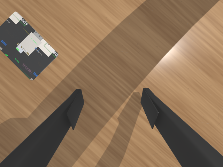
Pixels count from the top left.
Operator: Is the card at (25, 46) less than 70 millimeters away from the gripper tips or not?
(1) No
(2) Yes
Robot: (1)
